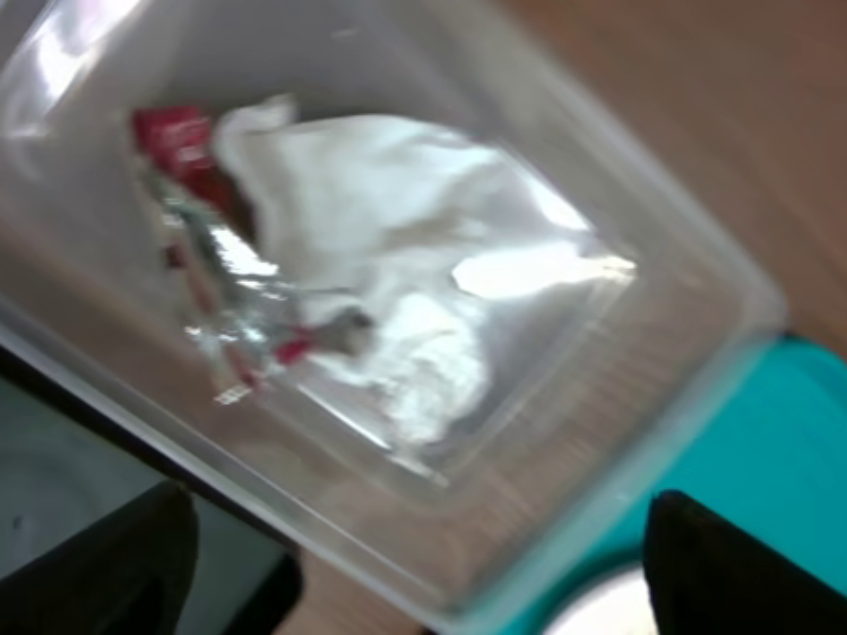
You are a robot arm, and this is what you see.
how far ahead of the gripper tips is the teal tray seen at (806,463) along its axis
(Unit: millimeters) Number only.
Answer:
207
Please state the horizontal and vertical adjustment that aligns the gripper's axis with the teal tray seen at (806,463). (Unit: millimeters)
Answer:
224 to the right, then 172 down
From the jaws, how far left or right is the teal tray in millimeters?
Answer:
224 to the right
